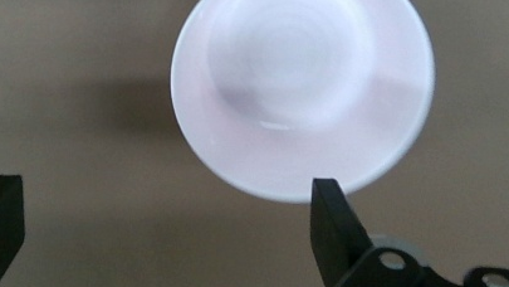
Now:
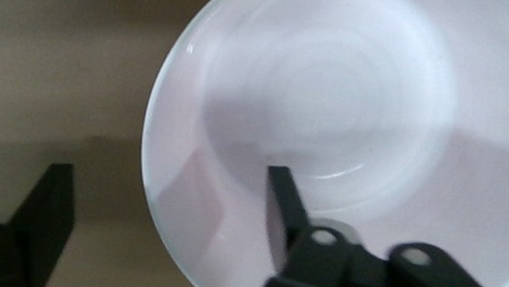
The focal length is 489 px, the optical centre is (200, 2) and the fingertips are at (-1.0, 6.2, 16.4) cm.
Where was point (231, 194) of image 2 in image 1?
[226, 112]
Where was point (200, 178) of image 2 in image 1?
[206, 102]
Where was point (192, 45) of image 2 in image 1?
[202, 14]
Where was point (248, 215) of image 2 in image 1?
[239, 128]
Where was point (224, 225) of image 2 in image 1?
[223, 133]
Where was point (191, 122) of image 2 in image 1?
[200, 66]
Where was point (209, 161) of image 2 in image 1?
[211, 91]
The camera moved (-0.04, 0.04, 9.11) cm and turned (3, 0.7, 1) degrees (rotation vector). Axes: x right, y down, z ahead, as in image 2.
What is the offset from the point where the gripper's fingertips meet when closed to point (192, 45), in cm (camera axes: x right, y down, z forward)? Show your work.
Match in image 1: (202, 14)
Lens distortion: small
With the camera's turn undone = (202, 14) rotated by (-3, -0.7, -1) degrees = (196, 40)
Shift in y = 40 - 45 = -5 px, too small to triangulate
Depth by eye ≈ 16.8 cm
Right of the camera = (x - centre x) · depth / focal length = (192 - 200) · 16.8 / 489 = -0.3 cm
Down from the camera = (y - centre y) · depth / focal length = (45 - 2) · 16.8 / 489 = 1.5 cm
Offset = (right, down, depth) - fingertips = (-0.3, 1.5, 16.8) - (-1.0, 6.2, 16.4) = (0.7, -4.7, 0.4) cm
Between the fingers? no
